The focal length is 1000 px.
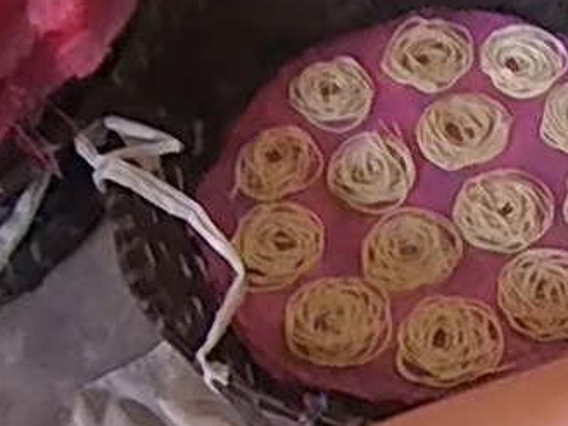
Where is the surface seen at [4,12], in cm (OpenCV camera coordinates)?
(-16.6, -12.2, 68.2)

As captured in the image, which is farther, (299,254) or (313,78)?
(313,78)

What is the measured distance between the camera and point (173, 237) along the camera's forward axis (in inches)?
28.87

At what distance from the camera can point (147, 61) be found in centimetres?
77.9

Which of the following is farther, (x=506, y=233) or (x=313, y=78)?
(x=313, y=78)

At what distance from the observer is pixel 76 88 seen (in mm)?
711

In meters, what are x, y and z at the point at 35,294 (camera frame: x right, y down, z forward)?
(-0.173, 0.060, 0.773)

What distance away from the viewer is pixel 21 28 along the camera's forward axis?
0.685m

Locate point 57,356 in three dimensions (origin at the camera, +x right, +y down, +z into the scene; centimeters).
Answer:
(-15.3, 10.1, 74.6)

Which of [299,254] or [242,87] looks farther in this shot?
[242,87]

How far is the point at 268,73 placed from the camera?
33.57 inches

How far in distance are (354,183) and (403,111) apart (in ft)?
0.251

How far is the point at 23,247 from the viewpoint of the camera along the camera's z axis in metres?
0.778

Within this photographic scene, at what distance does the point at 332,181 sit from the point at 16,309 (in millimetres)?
243

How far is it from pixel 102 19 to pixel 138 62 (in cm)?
6.4

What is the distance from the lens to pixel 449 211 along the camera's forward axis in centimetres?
74.3

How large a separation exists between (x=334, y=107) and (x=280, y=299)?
0.177 meters

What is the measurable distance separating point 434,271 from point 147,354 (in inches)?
8.16

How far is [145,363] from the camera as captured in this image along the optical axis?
28.50 inches

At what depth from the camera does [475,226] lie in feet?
2.381

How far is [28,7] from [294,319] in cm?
25.9
